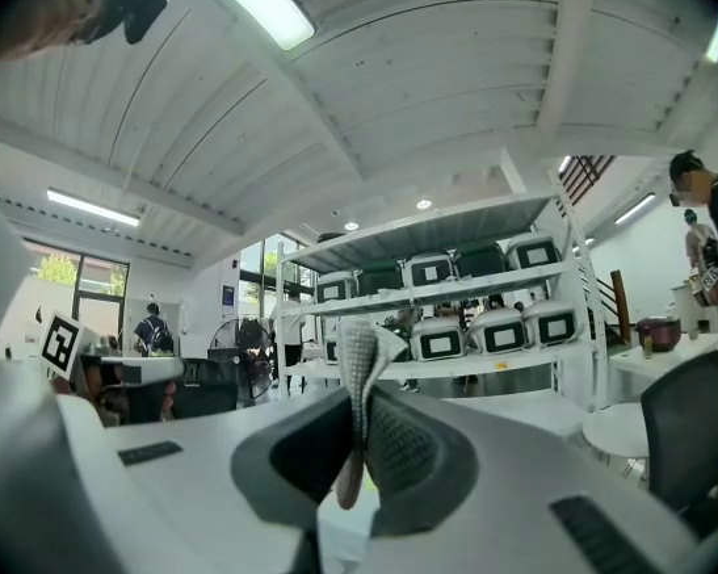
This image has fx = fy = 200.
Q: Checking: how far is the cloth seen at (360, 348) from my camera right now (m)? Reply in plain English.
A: The cloth seen at (360, 348) has a depth from the camera of 0.099 m.
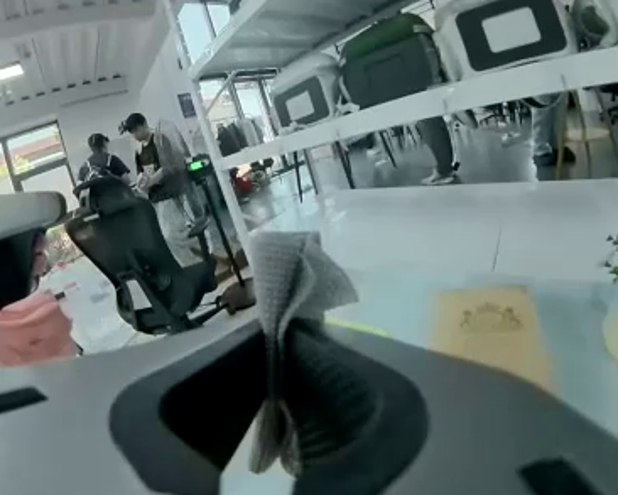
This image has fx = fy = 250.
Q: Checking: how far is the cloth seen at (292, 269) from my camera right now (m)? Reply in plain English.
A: The cloth seen at (292, 269) has a depth from the camera of 0.104 m.
